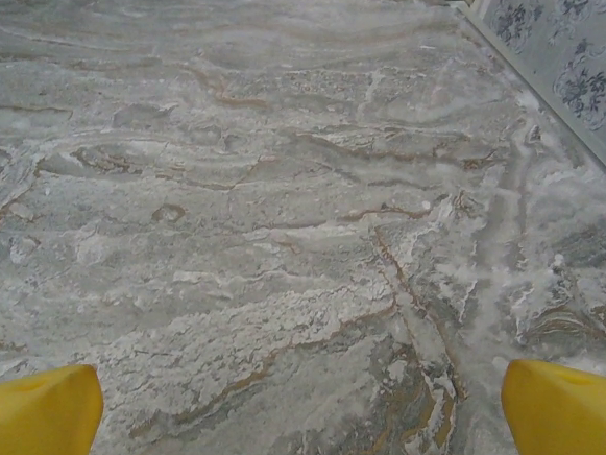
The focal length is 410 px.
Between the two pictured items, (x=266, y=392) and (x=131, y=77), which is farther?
(x=131, y=77)

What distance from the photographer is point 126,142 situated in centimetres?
21.6

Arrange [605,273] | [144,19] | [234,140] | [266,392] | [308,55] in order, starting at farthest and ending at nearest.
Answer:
[144,19]
[308,55]
[234,140]
[605,273]
[266,392]

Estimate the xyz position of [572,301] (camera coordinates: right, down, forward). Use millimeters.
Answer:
(114, 31, 172)

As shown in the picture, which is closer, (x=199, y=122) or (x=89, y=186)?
(x=89, y=186)

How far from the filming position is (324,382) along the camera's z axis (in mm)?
145

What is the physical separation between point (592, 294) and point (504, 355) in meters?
0.06

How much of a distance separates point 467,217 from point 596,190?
0.08 m

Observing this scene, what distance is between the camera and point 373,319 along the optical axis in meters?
0.16

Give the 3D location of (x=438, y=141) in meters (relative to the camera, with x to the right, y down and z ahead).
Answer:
(0.077, -0.049, 0.232)

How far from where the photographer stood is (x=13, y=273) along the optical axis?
16.4 centimetres

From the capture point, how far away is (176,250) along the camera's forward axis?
0.577 ft

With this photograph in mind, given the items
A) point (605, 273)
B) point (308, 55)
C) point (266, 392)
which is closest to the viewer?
point (266, 392)

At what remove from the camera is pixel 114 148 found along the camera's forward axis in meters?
0.21

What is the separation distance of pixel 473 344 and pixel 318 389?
0.207 ft

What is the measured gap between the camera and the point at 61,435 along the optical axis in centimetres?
7.9

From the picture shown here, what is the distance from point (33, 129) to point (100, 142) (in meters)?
0.04

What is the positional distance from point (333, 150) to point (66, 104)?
157 mm

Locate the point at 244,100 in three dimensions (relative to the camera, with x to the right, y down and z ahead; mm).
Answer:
(-35, -76, 245)

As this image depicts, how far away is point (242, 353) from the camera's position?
0.493 ft

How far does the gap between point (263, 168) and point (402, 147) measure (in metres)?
0.08

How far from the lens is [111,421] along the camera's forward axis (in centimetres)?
13.3

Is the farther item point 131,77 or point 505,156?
point 131,77
